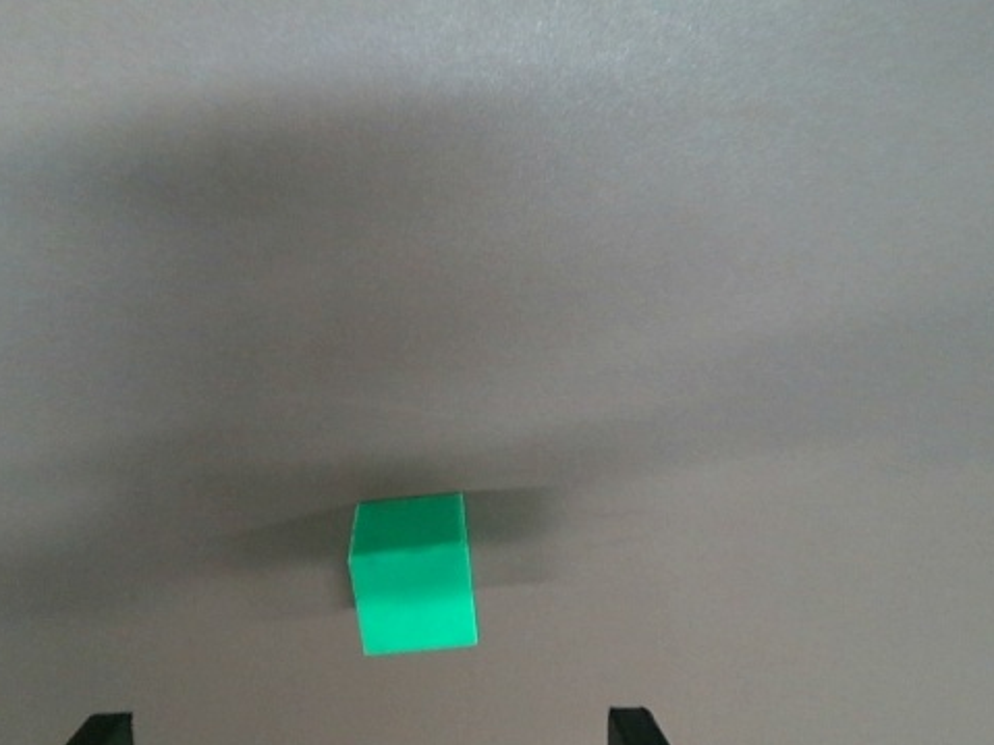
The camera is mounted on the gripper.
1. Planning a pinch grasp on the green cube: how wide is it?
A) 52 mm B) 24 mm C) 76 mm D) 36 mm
D
